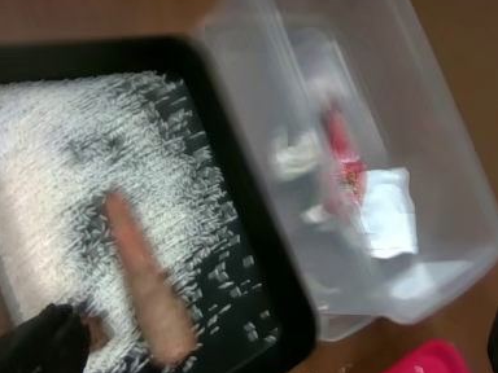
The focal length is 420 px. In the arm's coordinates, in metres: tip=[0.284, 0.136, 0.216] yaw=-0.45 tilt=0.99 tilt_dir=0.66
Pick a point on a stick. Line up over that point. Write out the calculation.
Stick: pixel (148, 284)
Where the gripper would land: (88, 341)
Gap right in the image ≈ 0.026 m
Gap up in the image ≈ 0.035 m
Image right, in the arm's axes = (cos(yaw), sin(yaw)) = (cos(-0.45), sin(-0.45)) = (0.900, -0.435)
Image up, in the arm's axes = (-sin(yaw), cos(yaw)) = (0.435, 0.900)
Move = gap right · image right + gap up · image up = 0.026 · (0.900, -0.435) + 0.035 · (0.435, 0.900) = (0.039, 0.020) m
Goal = tip + move = (0.284, 0.136) + (0.039, 0.020) = (0.323, 0.156) m
Distance to move = √(0.039² + 0.020²) = 0.044 m
Lined up to begin with (within 0.02 m)? 0.044 ≥ 0.02, so no
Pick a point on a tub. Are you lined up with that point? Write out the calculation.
Tub: pixel (442, 165)
Where the gripper would land: (88, 341)
Gap right in the image ≈ 0.290 m
Gap up in the image ≈ 0.170 m
Image right, in the arm's axes = (cos(yaw), sin(yaw)) = (cos(-0.45), sin(-0.45)) = (0.900, -0.435)
Image up, in the arm's axes = (-sin(yaw), cos(yaw)) = (0.435, 0.900)
Move = gap right · image right + gap up · image up = 0.290 · (0.900, -0.435) + 0.170 · (0.435, 0.900) = (0.335, 0.027) m
Goal = tip + move = (0.284, 0.136) + (0.335, 0.027) = (0.619, 0.163) m
Distance to move = √(0.335² + 0.027²) = 0.336 m
Lined up (within 0.02 m)? 0.336 ≥ 0.02, so no
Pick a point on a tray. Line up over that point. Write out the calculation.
Tray: pixel (219, 115)
Where the gripper would land: (88, 341)
Gap right in the image ≈ 0.069 m
Gap up in the image ≈ 0.178 m
Image right, in the arm's axes = (cos(yaw), sin(yaw)) = (cos(-0.45), sin(-0.45)) = (0.900, -0.435)
Image up, in the arm's axes = (-sin(yaw), cos(yaw)) = (0.435, 0.900)
Move = gap right · image right + gap up · image up = 0.069 · (0.900, -0.435) + 0.178 · (0.435, 0.900) = (0.140, 0.130) m
Goal = tip + move = (0.284, 0.136) + (0.140, 0.130) = (0.424, 0.266) m
Distance to move = √(0.140² + 0.130²) = 0.191 m
Lined up to begin with (within 0.02 m)? 0.191 ≥ 0.02, so no
